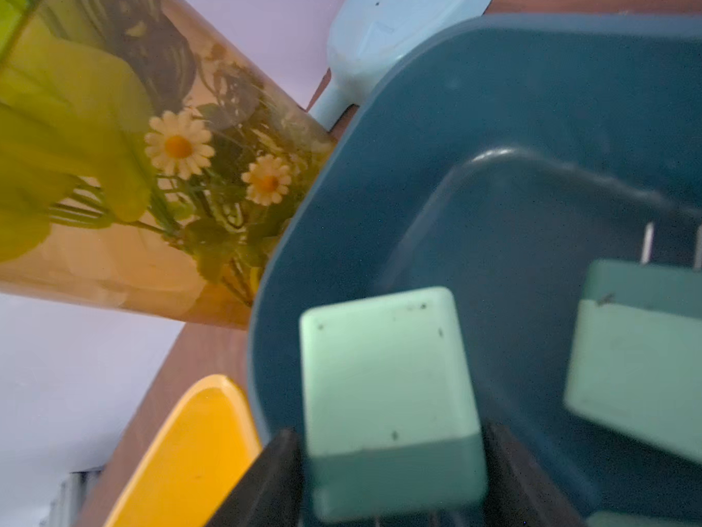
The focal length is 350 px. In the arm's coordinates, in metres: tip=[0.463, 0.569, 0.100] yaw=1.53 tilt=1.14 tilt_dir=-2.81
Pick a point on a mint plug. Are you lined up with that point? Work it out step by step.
Mint plug: at (387, 366)
Going straight down, the gripper lands at: (379, 447)
Error right in the image ≈ 0.015 m
Error up in the image ≈ 0.015 m
Image right, in the arm's axes = (cos(yaw), sin(yaw)) = (cos(1.53), sin(1.53)) = (0.041, 0.999)
Image up, in the arm's axes = (-sin(yaw), cos(yaw)) = (-0.999, 0.041)
Move = error right * image right + error up * image up = 0.015 * (0.041, 0.999) + 0.015 * (-0.999, 0.041) = (-0.014, 0.016) m
Target = tip + move = (0.463, 0.569) + (-0.014, 0.016) = (0.449, 0.585) m
Length of the move = sqrt((-0.014)^2 + 0.016^2) = 0.021 m
Lined up (within 0.02 m)? 0.021 >= 0.02, so no
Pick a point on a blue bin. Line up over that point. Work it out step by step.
Blue bin: at (564, 97)
Going straight down, the gripper lands at: (379, 447)
Error right in the image ≈ 0.069 m
Error up in the image ≈ 0.108 m
Image right, in the arm's axes = (cos(yaw), sin(yaw)) = (cos(1.53), sin(1.53)) = (0.041, 0.999)
Image up, in the arm's axes = (-sin(yaw), cos(yaw)) = (-0.999, 0.041)
Move = error right * image right + error up * image up = 0.069 * (0.041, 0.999) + 0.108 * (-0.999, 0.041) = (-0.105, 0.073) m
Target = tip + move = (0.463, 0.569) + (-0.105, 0.073) = (0.358, 0.642) m
Length of the move = sqrt((-0.105)^2 + 0.073^2) = 0.128 m
Lined up to begin with (within 0.02 m)? 0.128 >= 0.02, so no
